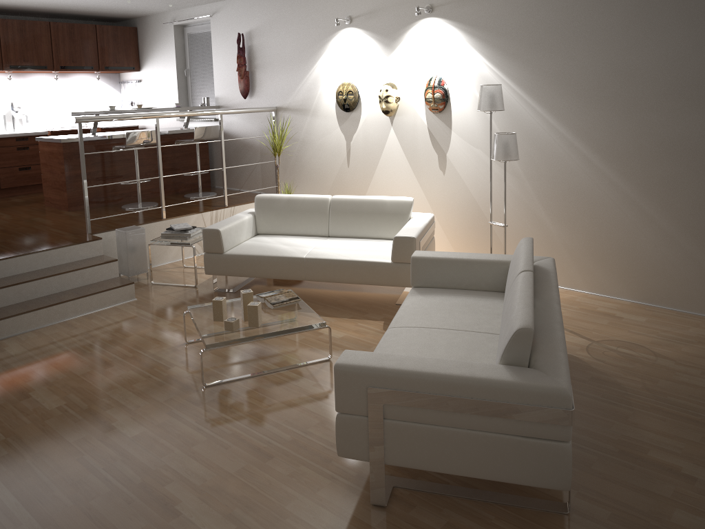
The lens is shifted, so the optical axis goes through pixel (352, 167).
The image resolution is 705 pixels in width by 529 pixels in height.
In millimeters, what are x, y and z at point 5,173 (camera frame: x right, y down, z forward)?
(-4361, 75, 7585)

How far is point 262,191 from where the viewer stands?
732 cm

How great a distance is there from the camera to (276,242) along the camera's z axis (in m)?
5.08

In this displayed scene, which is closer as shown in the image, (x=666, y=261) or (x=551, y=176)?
(x=666, y=261)

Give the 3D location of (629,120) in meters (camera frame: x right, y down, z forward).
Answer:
(2.04, -0.35, 4.43)

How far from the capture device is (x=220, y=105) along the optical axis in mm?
7684

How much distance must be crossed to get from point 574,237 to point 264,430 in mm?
2961

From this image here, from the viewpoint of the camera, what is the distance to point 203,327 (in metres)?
3.67

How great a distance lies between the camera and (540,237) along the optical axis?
197 inches

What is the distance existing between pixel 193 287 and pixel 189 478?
8.92ft

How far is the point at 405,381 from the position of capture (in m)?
2.30

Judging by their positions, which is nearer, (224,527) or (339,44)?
(224,527)

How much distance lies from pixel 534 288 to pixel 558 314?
0.39 m

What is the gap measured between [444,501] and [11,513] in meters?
1.74

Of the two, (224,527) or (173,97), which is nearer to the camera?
(224,527)

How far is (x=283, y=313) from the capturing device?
3.85 m

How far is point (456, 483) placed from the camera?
99.7 inches

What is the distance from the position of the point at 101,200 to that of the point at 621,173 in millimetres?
5363

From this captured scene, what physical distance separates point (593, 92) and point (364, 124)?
7.58 feet

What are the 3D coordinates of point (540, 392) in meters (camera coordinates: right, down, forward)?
(0.67, 0.80, 2.16)

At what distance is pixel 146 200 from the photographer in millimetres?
7064

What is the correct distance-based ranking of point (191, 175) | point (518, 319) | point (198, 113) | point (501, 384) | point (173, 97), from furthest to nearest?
point (173, 97) > point (191, 175) > point (198, 113) > point (518, 319) > point (501, 384)

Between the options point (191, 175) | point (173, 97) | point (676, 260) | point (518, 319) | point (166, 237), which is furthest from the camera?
point (173, 97)
